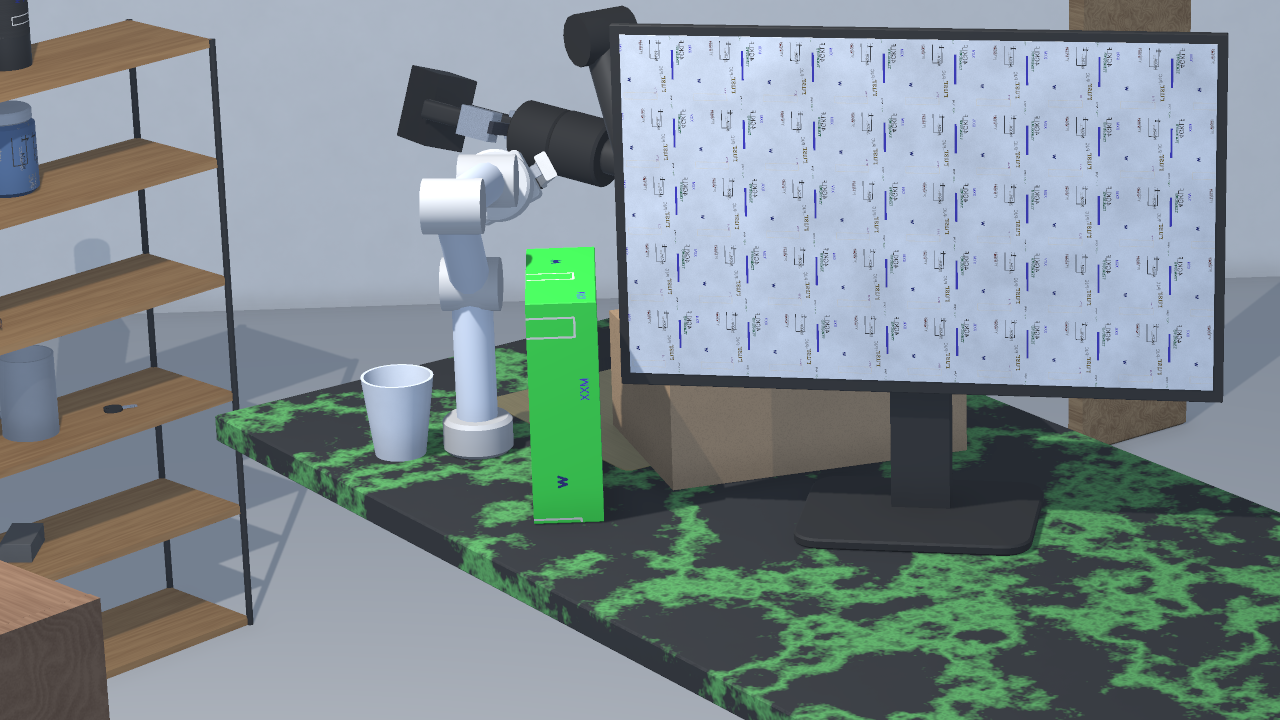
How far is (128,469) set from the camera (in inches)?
236.34

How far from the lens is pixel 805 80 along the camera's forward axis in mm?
3774

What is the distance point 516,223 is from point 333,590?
124.6cm

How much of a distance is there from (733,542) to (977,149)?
0.429 metres

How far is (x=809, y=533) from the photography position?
12.614 ft

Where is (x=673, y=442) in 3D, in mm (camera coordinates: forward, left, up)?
(3974, -32, -78)

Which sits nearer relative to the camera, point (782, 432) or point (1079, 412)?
point (782, 432)

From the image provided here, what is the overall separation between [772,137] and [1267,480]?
7.177 ft

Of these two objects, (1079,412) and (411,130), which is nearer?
(411,130)

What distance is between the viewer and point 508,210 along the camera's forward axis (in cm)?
422.1

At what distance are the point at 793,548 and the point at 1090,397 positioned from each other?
305mm

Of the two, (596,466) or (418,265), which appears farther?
(418,265)

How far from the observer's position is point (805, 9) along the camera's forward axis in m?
6.540

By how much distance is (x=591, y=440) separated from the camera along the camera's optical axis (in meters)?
3.888

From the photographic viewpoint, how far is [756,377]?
12.717 ft

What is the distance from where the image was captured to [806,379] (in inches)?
152.27

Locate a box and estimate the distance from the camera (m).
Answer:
(439, 92), 4.650 m

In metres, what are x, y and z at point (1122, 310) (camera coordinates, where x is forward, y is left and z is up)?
(3.790, -0.438, 0.045)
